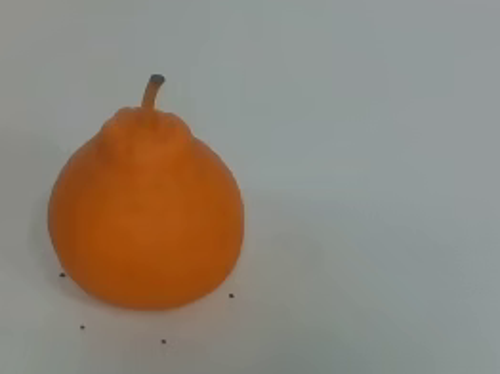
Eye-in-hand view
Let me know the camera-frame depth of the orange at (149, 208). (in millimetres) 460 mm.
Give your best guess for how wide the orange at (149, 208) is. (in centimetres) 8.3 cm.
